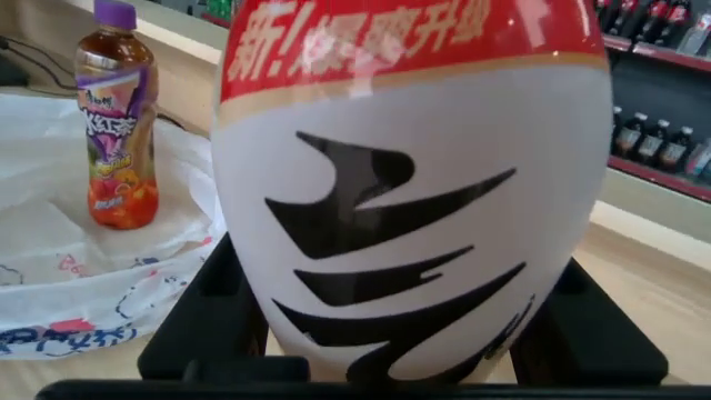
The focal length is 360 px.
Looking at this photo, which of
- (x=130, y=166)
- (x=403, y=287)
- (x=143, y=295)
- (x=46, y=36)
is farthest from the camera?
(x=46, y=36)

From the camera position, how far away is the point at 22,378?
0.233m

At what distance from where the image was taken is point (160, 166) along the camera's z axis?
15.81 inches

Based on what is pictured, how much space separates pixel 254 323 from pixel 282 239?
0.030 metres

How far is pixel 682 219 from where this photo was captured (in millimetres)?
312

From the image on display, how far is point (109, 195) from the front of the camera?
0.339 meters

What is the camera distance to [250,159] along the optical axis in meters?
0.059

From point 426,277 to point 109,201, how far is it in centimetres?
37.4

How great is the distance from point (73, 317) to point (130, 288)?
3.7 centimetres

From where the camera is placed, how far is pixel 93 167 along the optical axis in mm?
332

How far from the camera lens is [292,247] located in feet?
0.205

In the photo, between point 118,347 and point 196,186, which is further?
point 196,186

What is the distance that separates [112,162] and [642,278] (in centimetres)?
51.3

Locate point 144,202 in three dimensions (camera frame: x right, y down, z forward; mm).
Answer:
(-212, 2, 364)

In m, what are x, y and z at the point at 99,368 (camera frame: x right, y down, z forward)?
(-0.178, 0.116, 0.250)

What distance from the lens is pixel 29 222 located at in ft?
1.099

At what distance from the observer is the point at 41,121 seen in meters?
0.339

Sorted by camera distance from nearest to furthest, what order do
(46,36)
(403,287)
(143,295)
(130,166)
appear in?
1. (403,287)
2. (143,295)
3. (130,166)
4. (46,36)

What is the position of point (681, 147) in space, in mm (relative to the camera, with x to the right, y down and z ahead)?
(1254, -207, 1395)

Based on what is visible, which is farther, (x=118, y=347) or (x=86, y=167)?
(x=86, y=167)

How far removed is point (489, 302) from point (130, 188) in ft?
1.218

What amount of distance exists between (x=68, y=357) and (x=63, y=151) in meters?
0.215

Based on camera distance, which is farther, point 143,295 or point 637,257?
point 637,257
